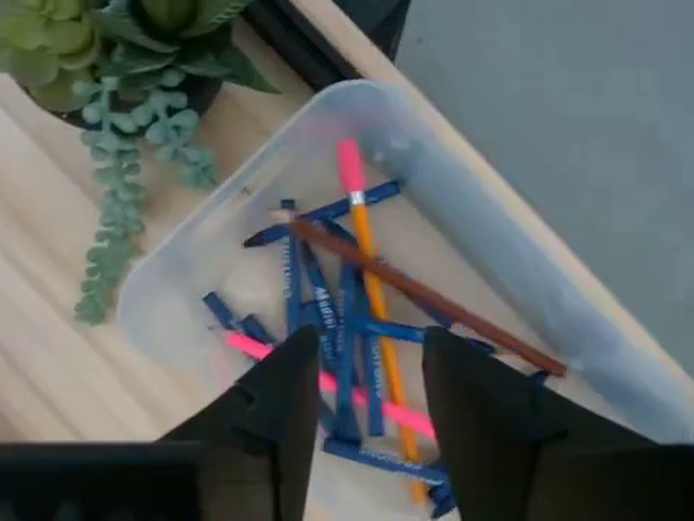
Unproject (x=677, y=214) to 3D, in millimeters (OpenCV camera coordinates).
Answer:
(794, -110, 1146)

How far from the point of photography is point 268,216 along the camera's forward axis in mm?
258

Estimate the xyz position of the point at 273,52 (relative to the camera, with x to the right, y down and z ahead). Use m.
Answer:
(-0.041, -0.115, 0.259)

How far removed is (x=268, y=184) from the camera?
258 mm

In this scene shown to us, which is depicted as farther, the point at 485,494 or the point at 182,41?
the point at 182,41

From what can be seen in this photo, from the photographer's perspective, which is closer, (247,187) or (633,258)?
(247,187)

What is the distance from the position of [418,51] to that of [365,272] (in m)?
1.03

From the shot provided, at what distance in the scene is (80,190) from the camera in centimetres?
25.6

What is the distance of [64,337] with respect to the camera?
0.25 m

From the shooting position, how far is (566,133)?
113.9 cm

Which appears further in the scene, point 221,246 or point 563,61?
point 563,61

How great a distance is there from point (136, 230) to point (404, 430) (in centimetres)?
17.9

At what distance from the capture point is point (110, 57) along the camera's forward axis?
7.28 inches

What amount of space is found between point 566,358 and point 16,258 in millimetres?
307

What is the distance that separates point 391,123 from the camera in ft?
0.65

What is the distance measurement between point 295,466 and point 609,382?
21.8 centimetres

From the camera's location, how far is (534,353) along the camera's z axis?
0.25m

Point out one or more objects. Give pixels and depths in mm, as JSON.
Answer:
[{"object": "brown pencil", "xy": [434, 301], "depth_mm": 243}]
